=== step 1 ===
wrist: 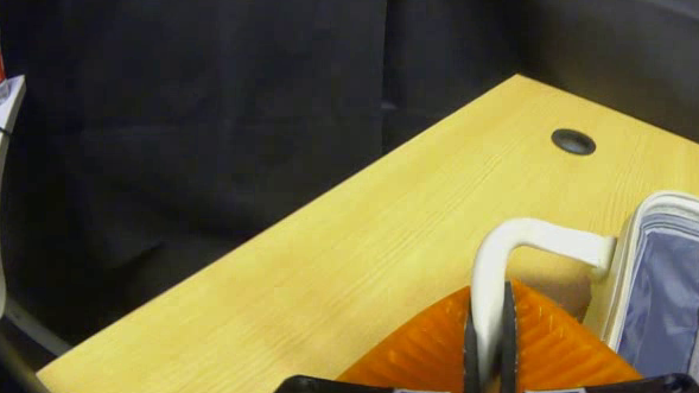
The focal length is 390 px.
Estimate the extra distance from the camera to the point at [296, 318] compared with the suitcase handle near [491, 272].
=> The depth gap between the suitcase handle near [491, 272] and the farther point at [296, 318] is 0.068 meters.
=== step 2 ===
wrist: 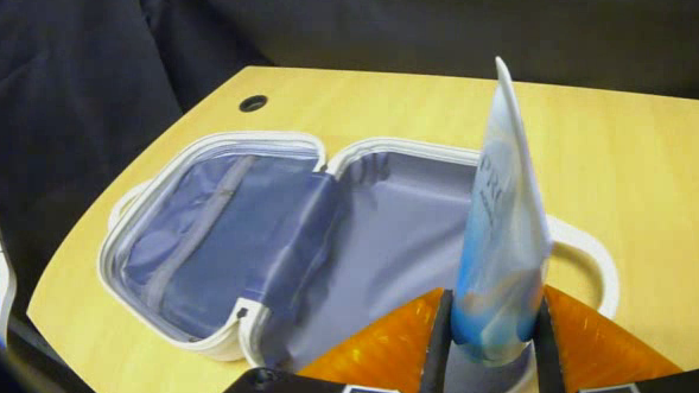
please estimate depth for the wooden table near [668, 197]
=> The distance between the camera and the wooden table near [668, 197] comes out to 0.303 meters.
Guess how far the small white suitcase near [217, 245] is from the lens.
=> The range from the camera to the small white suitcase near [217, 245] is 0.352 meters.
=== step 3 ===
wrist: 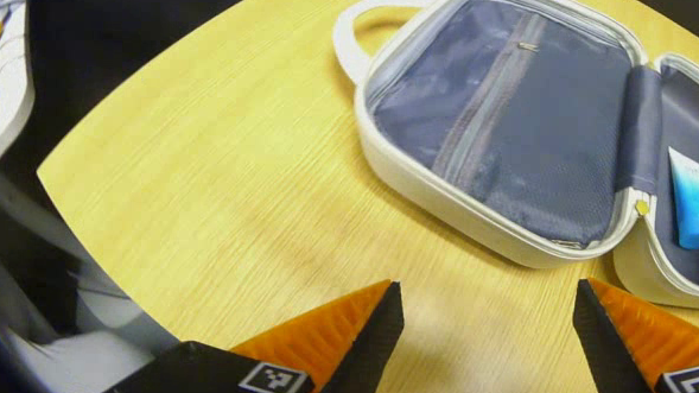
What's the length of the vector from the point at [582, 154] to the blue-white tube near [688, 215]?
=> distance from the point at [582, 154] to the blue-white tube near [688, 215] is roughly 0.139 meters
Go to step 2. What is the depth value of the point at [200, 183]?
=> The camera depth at the point at [200, 183] is 0.425 meters.
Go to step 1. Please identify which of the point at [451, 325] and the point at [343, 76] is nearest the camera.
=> Comparing how far the point at [451, 325] and the point at [343, 76] are from the camera, the nearer is the point at [451, 325].
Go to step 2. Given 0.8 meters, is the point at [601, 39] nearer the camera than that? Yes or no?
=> yes
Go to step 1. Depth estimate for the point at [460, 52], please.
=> Measured from the camera, the point at [460, 52] is 0.530 meters away.
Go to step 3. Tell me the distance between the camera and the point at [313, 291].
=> Relative to the camera, the point at [313, 291] sits at a depth of 0.229 meters.
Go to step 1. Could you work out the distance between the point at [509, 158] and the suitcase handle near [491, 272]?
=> Between the point at [509, 158] and the suitcase handle near [491, 272], the distance is 0.208 meters.
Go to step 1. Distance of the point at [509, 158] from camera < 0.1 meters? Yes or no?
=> no
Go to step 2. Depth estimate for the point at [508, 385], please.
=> The image puts the point at [508, 385] at a depth of 0.234 meters.
